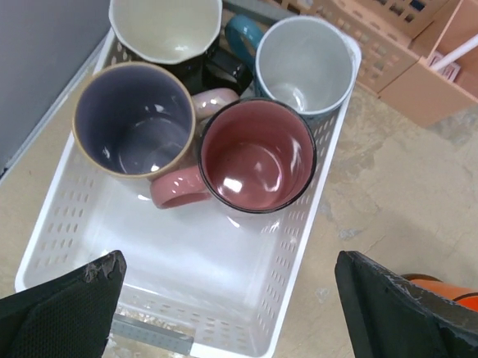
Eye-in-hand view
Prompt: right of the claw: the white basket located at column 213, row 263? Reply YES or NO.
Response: NO

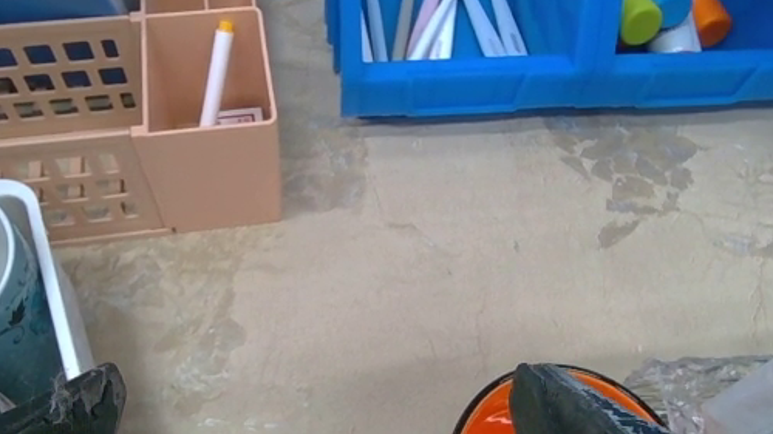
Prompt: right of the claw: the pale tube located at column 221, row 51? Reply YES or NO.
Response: NO

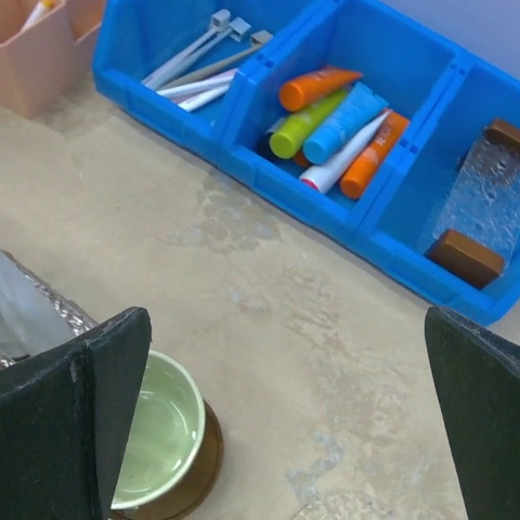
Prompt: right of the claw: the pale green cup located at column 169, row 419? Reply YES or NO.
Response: NO

